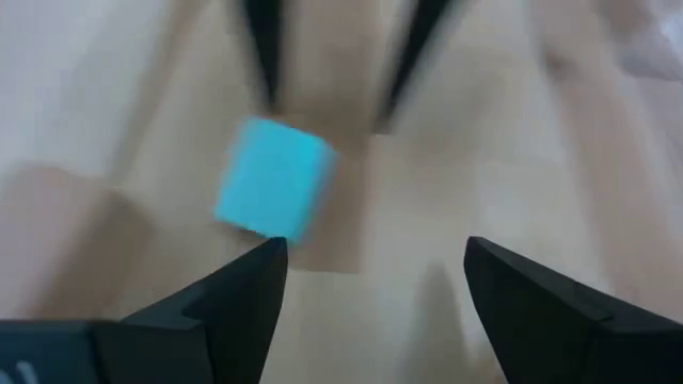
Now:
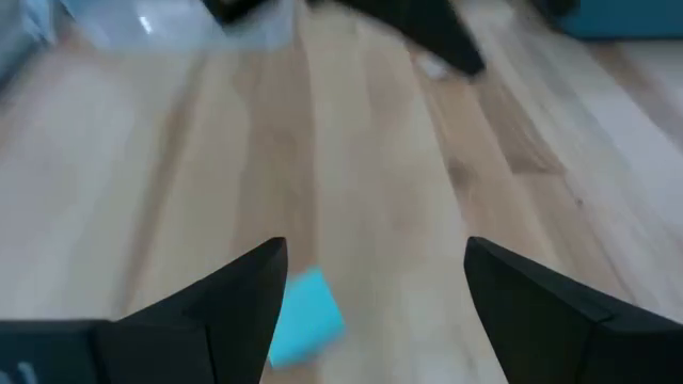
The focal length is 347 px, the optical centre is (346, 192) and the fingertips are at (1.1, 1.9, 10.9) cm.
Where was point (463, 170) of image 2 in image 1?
[563, 63]
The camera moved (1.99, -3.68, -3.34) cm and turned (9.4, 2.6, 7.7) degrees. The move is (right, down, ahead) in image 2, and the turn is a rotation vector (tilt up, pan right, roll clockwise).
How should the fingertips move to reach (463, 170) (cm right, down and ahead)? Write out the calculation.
Match in image 1: (563, 63)
Lens distortion: small
Corrected for the turn = (563, 63) rotated by (-9.4, -2.6, -7.7) degrees = (518, 102)
Parallax in y = 102 - 170 = -68 px
Pixels from centre = 102 - 192 = -90 px
Depth = (focal length * move down - pixels from centre * move ahead) / parallax = (347 * (-3.68) - (-90) * (-3.34)) / (-68) = (-1276.96 - 300.6) / (-68) = -1577.56 / (-68) = 23.2 cm
Right of the camera = (x - centre x) * depth / focal length = (463 - 346) * 23.2 / 347 = 7.8 cm
Down from the camera = (y - centre y) * depth / focal length = (170 - 192) * 23.2 / 347 = -1.5 cm
From the fingertips = (right, down, depth) - fingertips = (7.8, -1.5, 23.2) - (1.1, 1.9, 10.9) = (6.7, -3.4, 12.3) cm
Between the fingers? no
